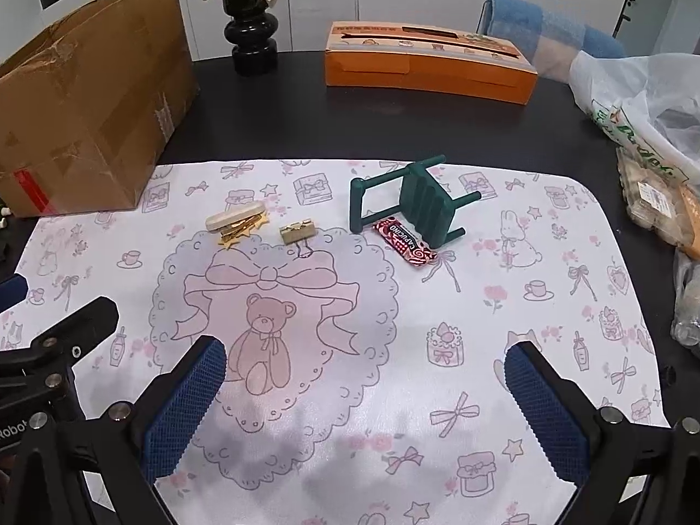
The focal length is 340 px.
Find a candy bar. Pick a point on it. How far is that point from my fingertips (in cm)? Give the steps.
Where the fingertips would meet: at (366, 337), depth: about 12.9 cm
Candy bar: at (406, 242), depth: about 30.4 cm
Ahead = object depth - fingertip depth = 30.4 - 12.9 = 17.5 cm
Right of the fingertips: about 3.7 cm
Down from the fingertips: about -3.9 cm
Straight-line distance = sqrt(ahead^2 + right^2 + down^2) = sqrt(17.5^2 + 3.7^2 + (-3.9)^2) = 18.3 cm
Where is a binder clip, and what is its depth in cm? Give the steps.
Location: (299, 233)
Edge pixels: (281, 237), (314, 225)
Apparent size = sqrt((314 - 281)^2 + (237 - 225)^2) = 35 px
True size: about 3.3 cm
Distance from the camera = focal length * true size / apparent size = 340 * 3.3 / 35 = 32.1 cm
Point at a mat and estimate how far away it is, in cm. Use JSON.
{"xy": [472, 346], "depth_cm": 26.1}
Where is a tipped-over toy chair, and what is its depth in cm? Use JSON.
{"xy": [412, 201], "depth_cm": 30.5}
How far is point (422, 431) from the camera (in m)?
0.222
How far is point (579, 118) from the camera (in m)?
0.491
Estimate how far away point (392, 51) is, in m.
0.429
